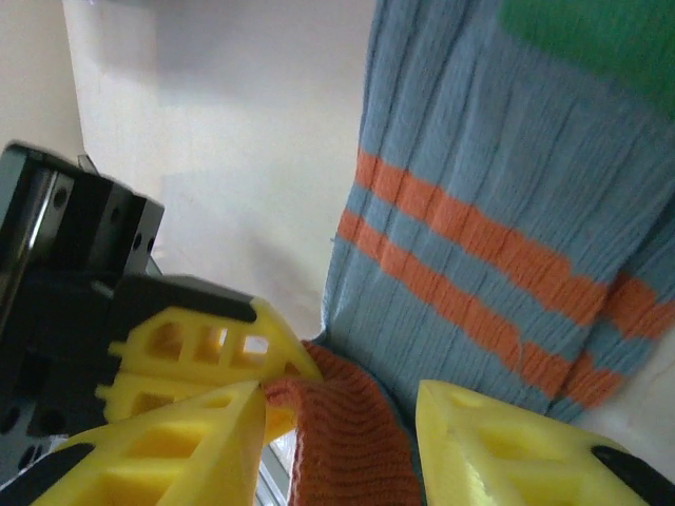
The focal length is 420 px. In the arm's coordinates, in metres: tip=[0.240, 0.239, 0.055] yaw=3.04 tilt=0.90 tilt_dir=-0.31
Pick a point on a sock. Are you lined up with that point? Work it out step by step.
Sock: at (500, 268)
Going straight down, the gripper lands at: (441, 349)
Error right in the picture ~ 0.014 m
Error up in the picture ~ 0.028 m
Picture right, in the arm's axes = (cos(yaw), sin(yaw)) = (cos(3.04), sin(3.04)) = (-0.995, 0.101)
Picture up, in the arm's axes = (-sin(yaw), cos(yaw)) = (-0.101, -0.995)
Move = error right * picture right + error up * picture up = 0.014 * (-0.995, 0.101) + 0.028 * (-0.101, -0.995) = (-0.017, -0.026) m
Target = tip + move = (0.240, 0.239) + (-0.017, -0.026) = (0.223, 0.213) m
Length of the move = sqrt((-0.017)**2 + (-0.026)**2) = 0.031 m
Lined up (within 0.02 m)? 0.031 >= 0.02, so no
